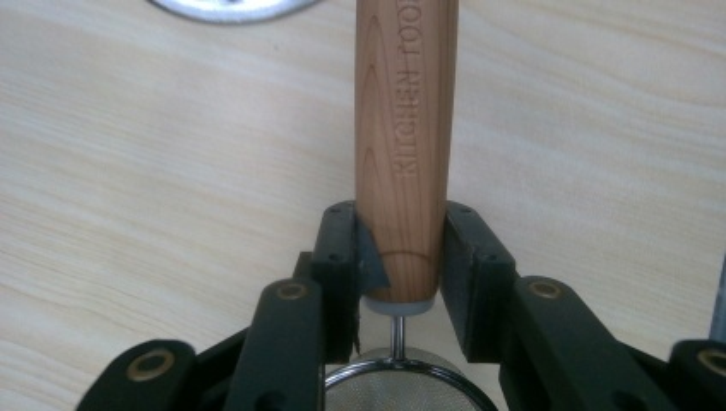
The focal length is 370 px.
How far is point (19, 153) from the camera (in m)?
0.17
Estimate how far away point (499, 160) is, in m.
0.16
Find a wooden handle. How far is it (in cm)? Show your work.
Position in the image: (406, 28)
Edges: (356, 150), (449, 151)
Size in pixels = √((449 - 356)² + (151 - 150)²) = 93 px
Real size ≈ 2.2 cm
Depth = focal length · real size / size in pixels = 370 · 2.2 / 93 = 8.8 cm
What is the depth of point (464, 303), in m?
0.08
